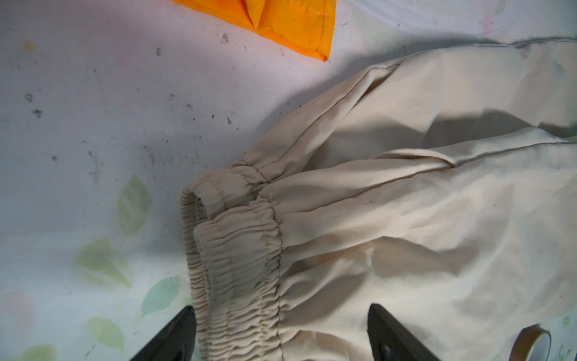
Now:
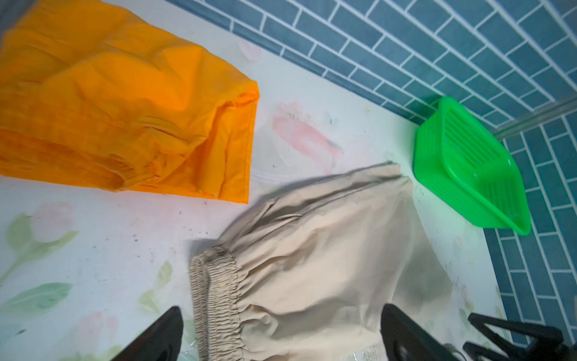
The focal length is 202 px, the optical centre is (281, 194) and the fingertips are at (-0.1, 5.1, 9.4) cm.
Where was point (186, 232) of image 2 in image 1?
[179, 112]
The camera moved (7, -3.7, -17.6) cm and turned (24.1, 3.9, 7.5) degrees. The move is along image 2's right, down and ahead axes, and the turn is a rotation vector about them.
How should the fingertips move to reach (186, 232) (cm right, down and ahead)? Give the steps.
Match in image 1: (179, 112)
Lens distortion: small
With the camera's turn undone = (179, 112) rotated by (-24.1, -3.9, -7.5) degrees = (164, 214)
Shift in x = 164 − 186 = -22 px
Pixels from centre = 164 − 281 = -117 px
Depth = (focal length × move right − pixels from centre × move ahead) ÷ shift = (202 × 7 − (-117) × (-17.6)) ÷ (-22) = (1414 − 2059.2) ÷ (-22) = -645.2 ÷ (-22) = 29.3 cm
Right of the camera ≈ -13.7 cm
Down from the camera ≈ 5.1 cm
From the fingertips = (right, down, depth) − fingertips = (-13.7, 5.1, 29.3) − (-0.1, 5.1, 9.4) = (-13.6, 0.0, 19.9) cm
If I closed now, would that point be between the fingertips? no
